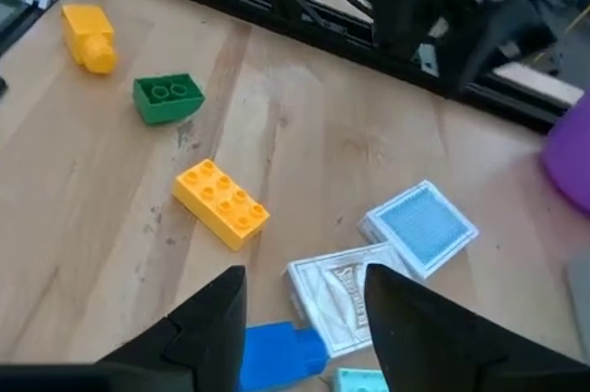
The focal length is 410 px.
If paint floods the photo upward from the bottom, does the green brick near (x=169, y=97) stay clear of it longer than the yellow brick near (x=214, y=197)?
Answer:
Yes
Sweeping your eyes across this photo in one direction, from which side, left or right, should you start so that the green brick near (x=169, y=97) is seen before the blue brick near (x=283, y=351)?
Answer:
Left
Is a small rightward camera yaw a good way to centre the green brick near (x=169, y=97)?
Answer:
No
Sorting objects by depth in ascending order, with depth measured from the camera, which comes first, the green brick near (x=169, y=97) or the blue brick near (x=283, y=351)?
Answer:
The blue brick
